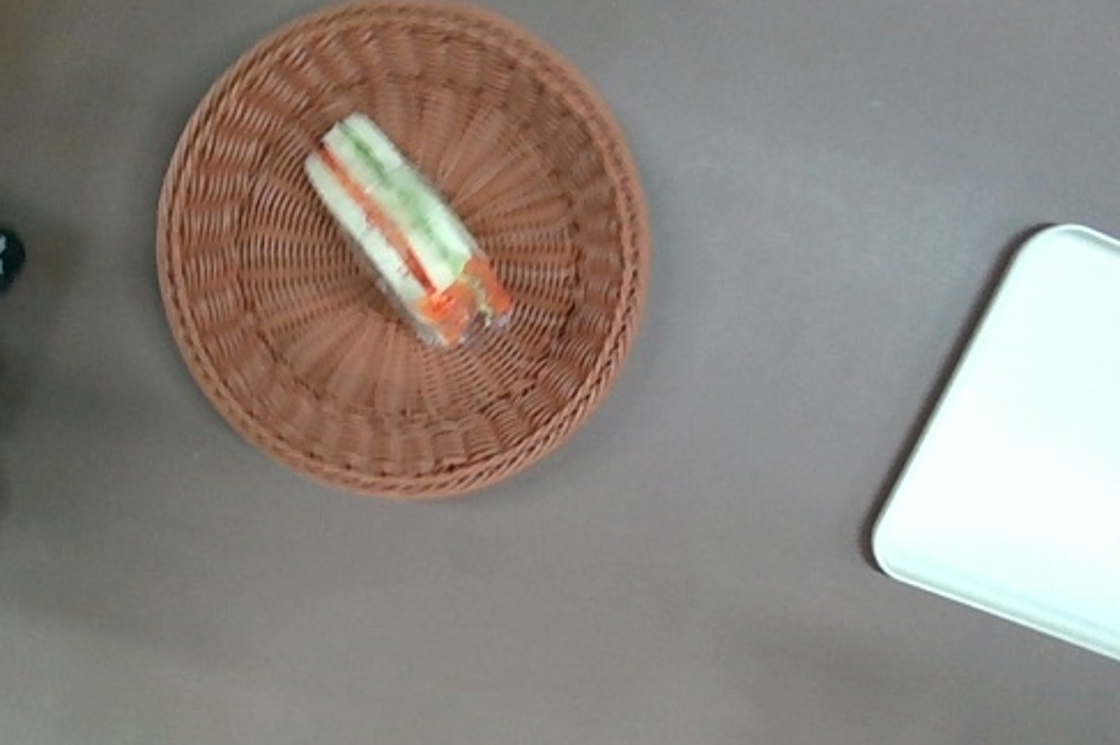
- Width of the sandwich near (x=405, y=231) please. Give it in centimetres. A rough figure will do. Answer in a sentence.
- The width across the sandwich near (x=405, y=231) works out to 5 centimetres.
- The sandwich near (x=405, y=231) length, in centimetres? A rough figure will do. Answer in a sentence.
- The longest measurement of the sandwich near (x=405, y=231) is around 14 centimetres.
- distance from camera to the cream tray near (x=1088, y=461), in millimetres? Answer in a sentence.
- The cream tray near (x=1088, y=461) is at a depth of 628 millimetres.
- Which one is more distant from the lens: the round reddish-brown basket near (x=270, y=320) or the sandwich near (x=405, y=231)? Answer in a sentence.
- Of the round reddish-brown basket near (x=270, y=320) and the sandwich near (x=405, y=231), the camera is farther from the round reddish-brown basket.
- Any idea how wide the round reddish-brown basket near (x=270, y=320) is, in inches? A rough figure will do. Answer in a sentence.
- Width-wise, the round reddish-brown basket near (x=270, y=320) comes in at 12 inches.
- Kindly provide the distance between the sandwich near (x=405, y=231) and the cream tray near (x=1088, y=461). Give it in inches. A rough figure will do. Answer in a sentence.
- The Euclidean distance from the sandwich near (x=405, y=231) to the cream tray near (x=1088, y=461) measures 20 inches.
